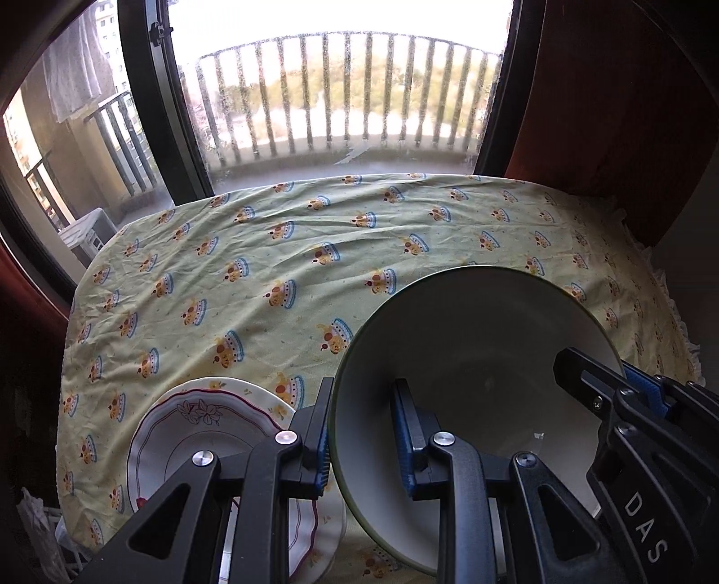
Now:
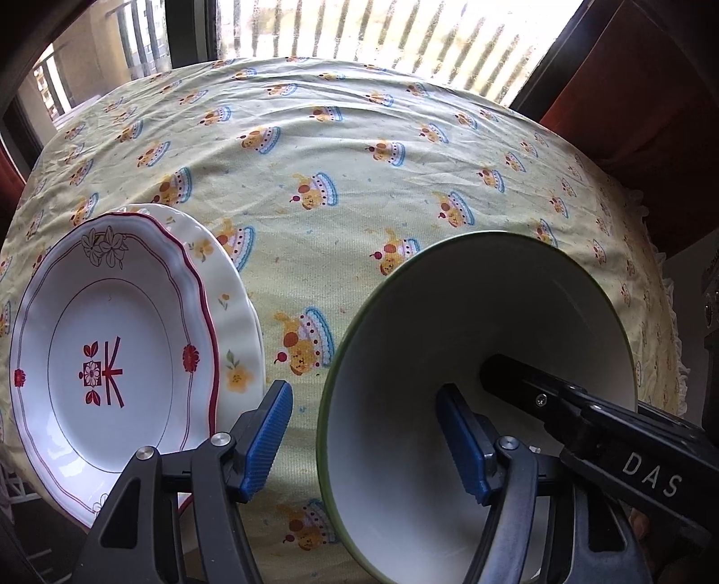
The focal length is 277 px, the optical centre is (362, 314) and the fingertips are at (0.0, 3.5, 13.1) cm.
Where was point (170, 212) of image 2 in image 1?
[245, 385]
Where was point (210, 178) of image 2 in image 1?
[255, 338]
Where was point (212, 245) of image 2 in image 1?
[285, 408]
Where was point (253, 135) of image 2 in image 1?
[275, 292]
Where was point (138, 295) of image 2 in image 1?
[237, 441]
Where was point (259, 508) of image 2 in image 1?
[344, 556]
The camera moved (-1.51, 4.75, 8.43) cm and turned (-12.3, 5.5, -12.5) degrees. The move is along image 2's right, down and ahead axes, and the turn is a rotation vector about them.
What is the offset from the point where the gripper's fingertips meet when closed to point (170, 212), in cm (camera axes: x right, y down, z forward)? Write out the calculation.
Match in image 1: (245, 385)
Lens distortion: too large to triangulate
Estimated depth ≈ 12.1 cm
Right of the camera ≈ -10.8 cm
Down from the camera ≈ -5.7 cm
From the fingertips = (right, down, depth) − fingertips = (-10.8, -5.7, 12.1) − (0.0, 3.5, 13.1) = (-10.8, -9.2, -1.0) cm
Between the fingers? no
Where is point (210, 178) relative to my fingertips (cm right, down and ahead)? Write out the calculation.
Match in image 1: (255, 338)
Lens distortion: too large to triangulate
Estimated depth ≈ 17.6 cm
Right of the camera ≈ -12.0 cm
Down from the camera ≈ -10.8 cm
From the fingertips = (right, down, depth) − fingertips = (-12.0, -10.8, 17.6) − (0.0, 3.5, 13.1) = (-12.0, -14.3, 4.5) cm
Between the fingers? no
